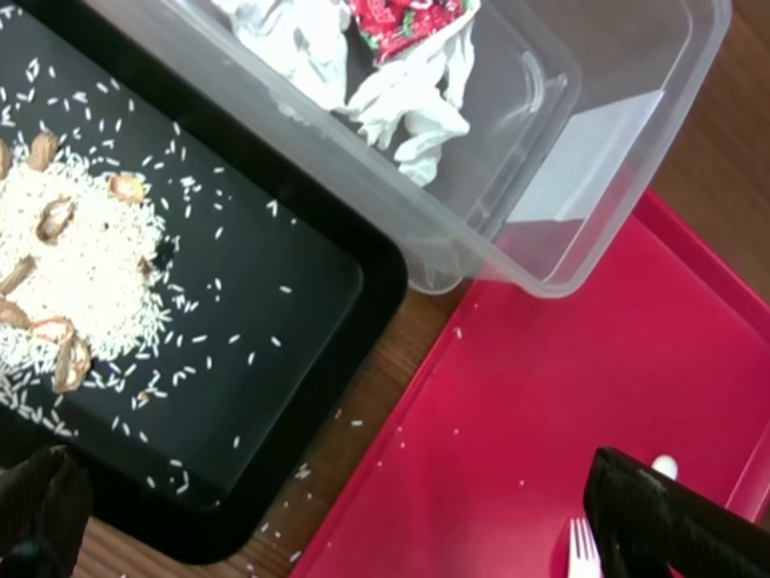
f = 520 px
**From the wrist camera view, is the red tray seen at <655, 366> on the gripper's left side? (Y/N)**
N

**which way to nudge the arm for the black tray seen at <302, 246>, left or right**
left

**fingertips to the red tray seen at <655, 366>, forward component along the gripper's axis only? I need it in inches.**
9.3 inches

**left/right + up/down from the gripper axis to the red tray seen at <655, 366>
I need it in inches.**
right 8.9 inches and down 5.5 inches

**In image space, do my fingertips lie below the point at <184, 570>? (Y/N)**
N

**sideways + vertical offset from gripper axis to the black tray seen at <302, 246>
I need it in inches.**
left 0.8 inches and down 1.4 inches

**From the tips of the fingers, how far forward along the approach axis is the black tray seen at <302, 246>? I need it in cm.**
20.6 centimetres

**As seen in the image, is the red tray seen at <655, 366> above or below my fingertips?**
above

